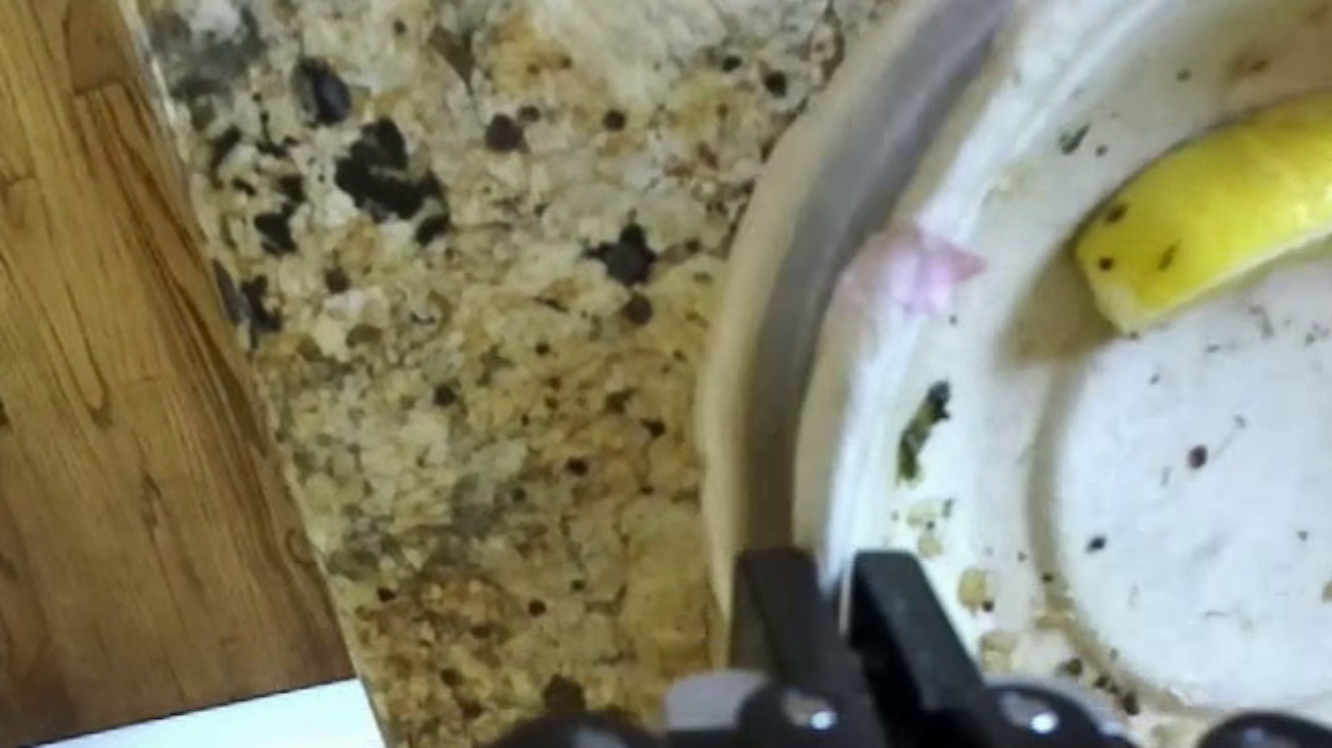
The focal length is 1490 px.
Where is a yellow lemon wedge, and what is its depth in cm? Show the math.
Location: (1330, 159)
Endpoints: (1243, 118), (1301, 248)
Size in pixels = sqrt((1301 - 1243)^2 + (248 - 118)^2) = 142 px
Actual size: about 1.9 cm
Distance from the camera = focal length * actual size / size in pixels = 1490 * 1.9 / 142 = 19.9 cm
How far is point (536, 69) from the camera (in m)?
0.278
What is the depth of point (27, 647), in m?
1.489
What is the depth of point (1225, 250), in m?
0.199
